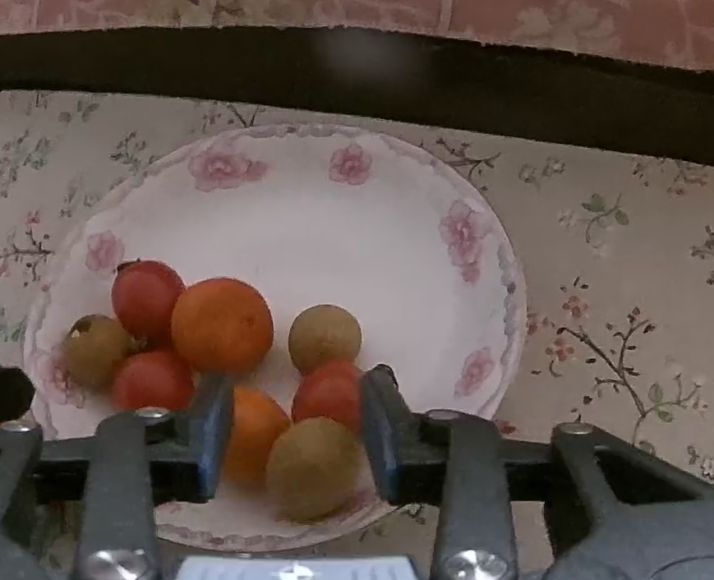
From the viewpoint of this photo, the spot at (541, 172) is 28.1 centimeters away.
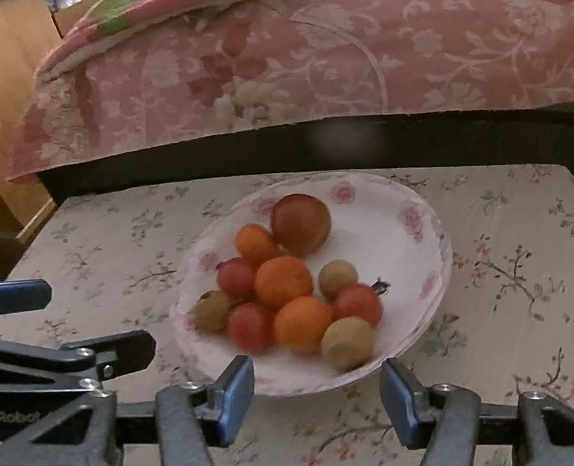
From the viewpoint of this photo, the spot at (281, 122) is 35.5 centimeters away.
